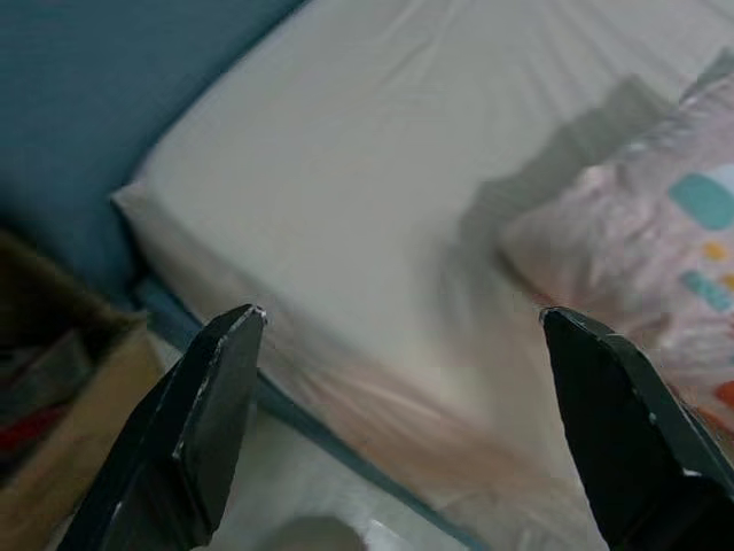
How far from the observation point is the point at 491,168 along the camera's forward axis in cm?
50.2

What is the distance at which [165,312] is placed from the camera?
19.25 inches

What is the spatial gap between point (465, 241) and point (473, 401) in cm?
15.0

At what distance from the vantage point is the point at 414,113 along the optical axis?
518 millimetres

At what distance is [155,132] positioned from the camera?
1.465 feet

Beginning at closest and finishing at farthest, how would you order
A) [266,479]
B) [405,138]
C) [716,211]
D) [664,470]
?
[664,470] → [716,211] → [405,138] → [266,479]

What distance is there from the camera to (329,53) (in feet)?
1.742

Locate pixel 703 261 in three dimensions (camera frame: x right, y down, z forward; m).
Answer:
(0.240, -0.009, 0.333)

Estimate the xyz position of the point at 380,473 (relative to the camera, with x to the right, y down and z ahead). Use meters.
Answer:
(0.010, 0.210, 0.486)

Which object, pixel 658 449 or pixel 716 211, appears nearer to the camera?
pixel 658 449

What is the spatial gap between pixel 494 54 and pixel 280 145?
1.150 feet

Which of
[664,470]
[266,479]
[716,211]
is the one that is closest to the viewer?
[664,470]

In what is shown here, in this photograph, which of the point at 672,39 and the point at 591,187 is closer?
the point at 591,187

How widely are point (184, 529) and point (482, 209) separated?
42.9 cm

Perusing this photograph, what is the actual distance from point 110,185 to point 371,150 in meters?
0.248

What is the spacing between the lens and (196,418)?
0.072m

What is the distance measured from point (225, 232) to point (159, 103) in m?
0.152

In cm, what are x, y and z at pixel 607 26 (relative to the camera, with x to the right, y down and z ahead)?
(38.5, -40.1, 75.1)

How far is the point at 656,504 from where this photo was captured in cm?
6.8

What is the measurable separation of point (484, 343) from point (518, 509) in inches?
5.20

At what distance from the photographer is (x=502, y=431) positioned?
35.9 centimetres

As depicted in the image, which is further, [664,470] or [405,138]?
[405,138]

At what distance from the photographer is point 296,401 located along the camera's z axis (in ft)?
1.402
